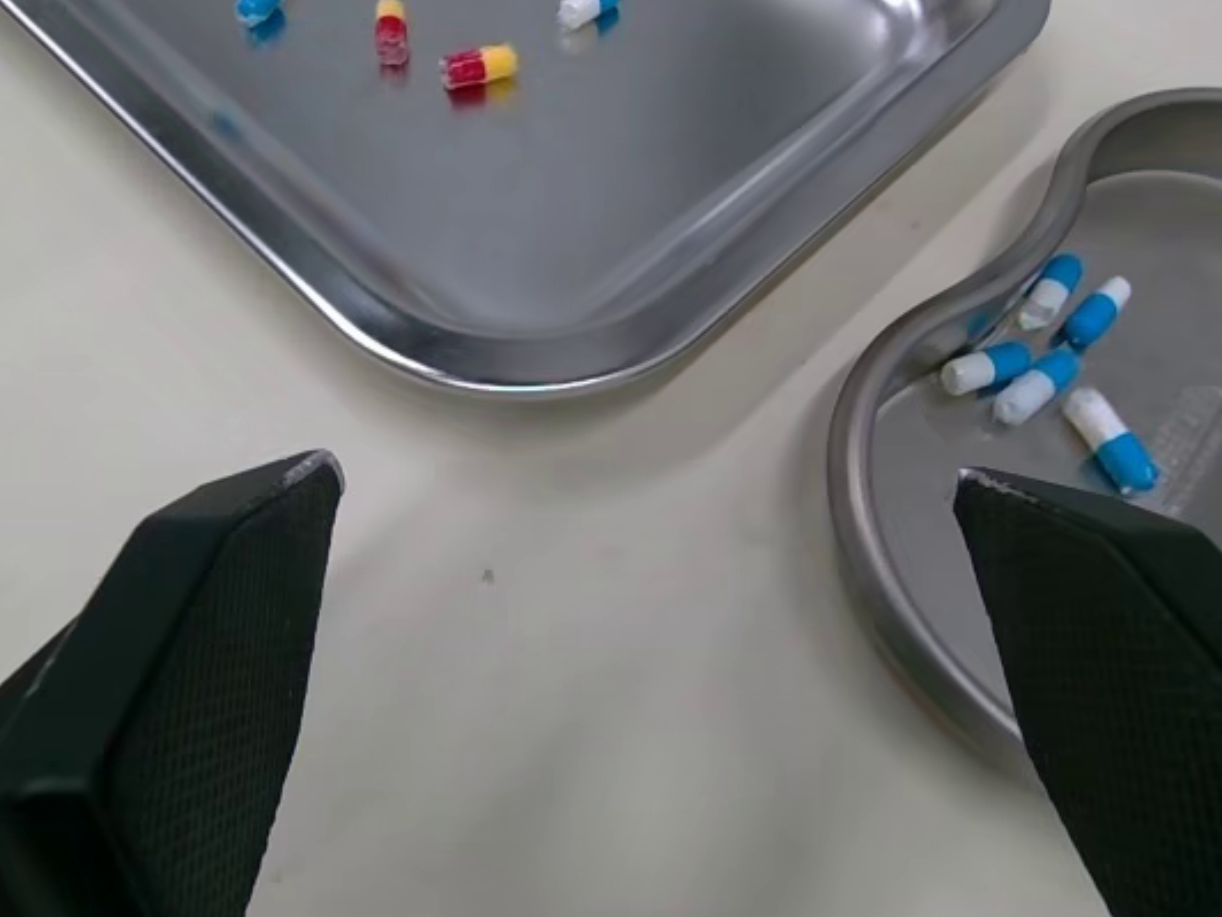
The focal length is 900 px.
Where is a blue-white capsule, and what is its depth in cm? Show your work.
Position in the image: (1124, 458)
Opposite edges: (1077, 391), (1145, 490)
Size in the image = sqrt((1145 - 1077)**2 + (490 - 391)**2) = 120 px
True size ~ 2.3 cm
Distance = focal length * true size / size in the image = 900 * 2.3 / 120 = 17.2 cm
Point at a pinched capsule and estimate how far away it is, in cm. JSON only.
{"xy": [1002, 364], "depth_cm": 18.1}
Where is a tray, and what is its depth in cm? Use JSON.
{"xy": [538, 237], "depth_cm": 20.1}
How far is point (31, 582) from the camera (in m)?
0.158
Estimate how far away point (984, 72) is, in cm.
20.7
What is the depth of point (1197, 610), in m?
0.066
